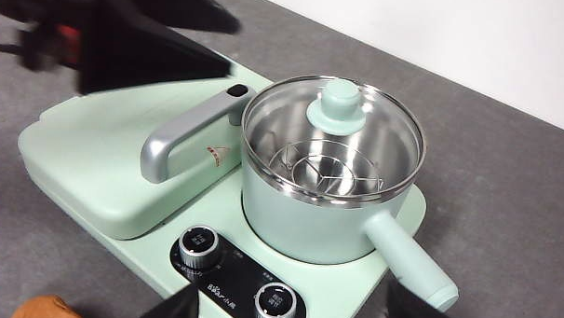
- To center the gripper on the griddle cover @ (216,155), go left or right? Return JSON.
- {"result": "left"}
- how far forward must the claw go to be level with the griddle cover @ (216,155)
I need it in m. Return JSON.
- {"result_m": 0.294}
